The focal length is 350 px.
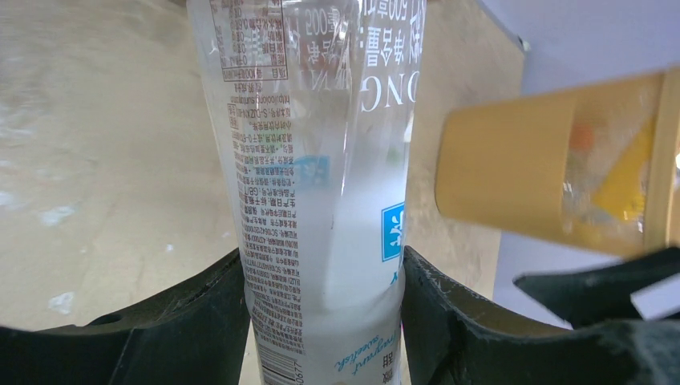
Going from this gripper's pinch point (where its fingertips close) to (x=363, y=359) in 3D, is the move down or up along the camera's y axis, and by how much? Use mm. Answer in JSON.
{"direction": "down", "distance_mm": 27}

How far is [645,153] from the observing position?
0.376m

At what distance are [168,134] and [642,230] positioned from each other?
50.2 centimetres

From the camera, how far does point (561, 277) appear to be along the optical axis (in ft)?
0.865

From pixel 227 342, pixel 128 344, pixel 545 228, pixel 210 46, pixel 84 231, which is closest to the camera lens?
pixel 128 344

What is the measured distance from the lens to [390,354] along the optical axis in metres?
0.114

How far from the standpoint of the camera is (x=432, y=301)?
0.085m

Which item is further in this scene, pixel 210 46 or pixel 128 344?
pixel 210 46

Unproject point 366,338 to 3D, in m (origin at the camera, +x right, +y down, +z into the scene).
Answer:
(0.007, 0.043, 0.105)

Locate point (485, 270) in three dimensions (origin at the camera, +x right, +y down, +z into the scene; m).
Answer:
(0.304, 0.161, 0.743)

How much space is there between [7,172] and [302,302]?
0.274 m

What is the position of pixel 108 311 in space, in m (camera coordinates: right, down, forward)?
(-0.200, 0.098, 0.290)

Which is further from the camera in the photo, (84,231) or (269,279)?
(84,231)

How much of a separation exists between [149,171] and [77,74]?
0.290 ft

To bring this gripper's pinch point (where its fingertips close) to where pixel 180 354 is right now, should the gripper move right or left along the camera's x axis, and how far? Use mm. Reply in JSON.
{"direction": "left", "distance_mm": 26}

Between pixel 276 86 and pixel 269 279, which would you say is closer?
pixel 276 86

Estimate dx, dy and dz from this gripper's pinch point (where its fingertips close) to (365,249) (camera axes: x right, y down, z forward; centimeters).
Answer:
(1.3, -0.9, -5.2)

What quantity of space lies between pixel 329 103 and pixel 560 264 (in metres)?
0.819

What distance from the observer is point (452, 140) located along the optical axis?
57.2cm

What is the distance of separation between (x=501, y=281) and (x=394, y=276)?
2.623ft

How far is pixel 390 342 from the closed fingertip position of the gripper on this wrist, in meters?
0.049

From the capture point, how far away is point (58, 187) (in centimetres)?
26.2

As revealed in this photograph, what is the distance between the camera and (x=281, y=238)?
0.091 metres

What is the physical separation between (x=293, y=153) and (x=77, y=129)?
27.2 cm

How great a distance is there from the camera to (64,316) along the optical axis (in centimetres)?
27.0

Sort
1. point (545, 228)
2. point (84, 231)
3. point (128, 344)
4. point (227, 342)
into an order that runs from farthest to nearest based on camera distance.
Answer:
point (545, 228), point (84, 231), point (227, 342), point (128, 344)

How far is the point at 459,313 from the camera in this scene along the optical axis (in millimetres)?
76
